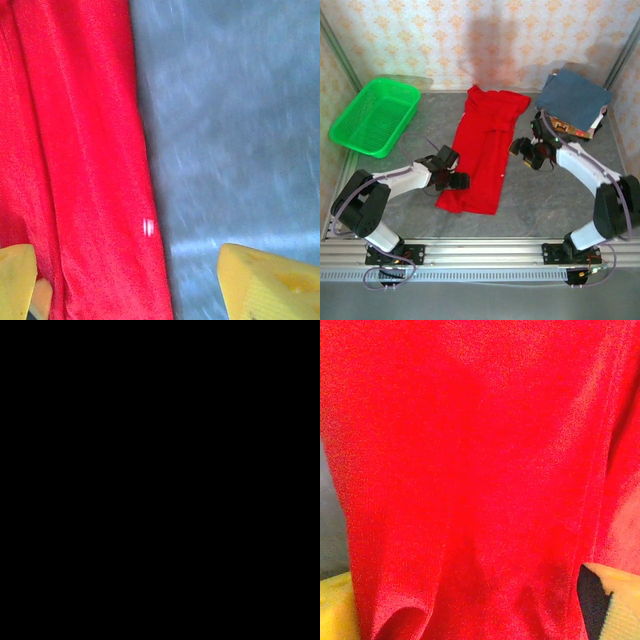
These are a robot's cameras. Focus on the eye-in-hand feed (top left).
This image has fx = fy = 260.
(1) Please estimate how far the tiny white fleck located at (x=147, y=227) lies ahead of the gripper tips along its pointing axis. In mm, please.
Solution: 90mm
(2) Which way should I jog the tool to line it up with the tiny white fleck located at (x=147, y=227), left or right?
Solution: right
